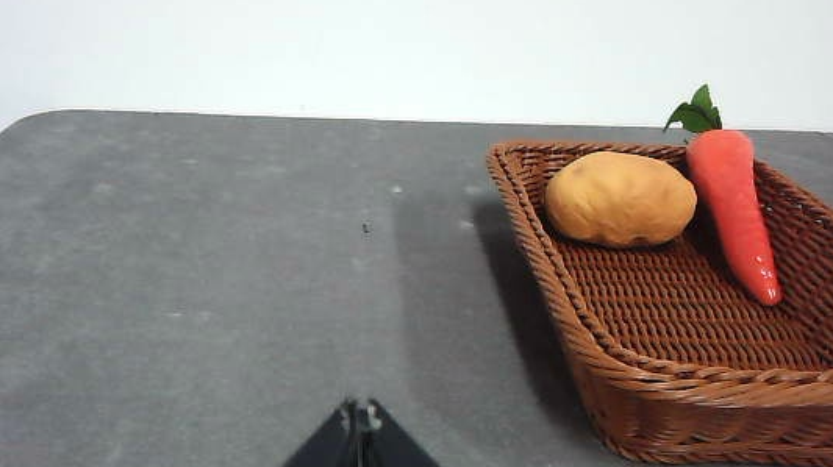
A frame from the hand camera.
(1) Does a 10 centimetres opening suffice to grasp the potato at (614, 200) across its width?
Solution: yes
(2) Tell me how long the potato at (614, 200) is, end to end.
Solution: 9.2 centimetres
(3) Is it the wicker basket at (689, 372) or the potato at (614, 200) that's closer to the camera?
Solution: the wicker basket
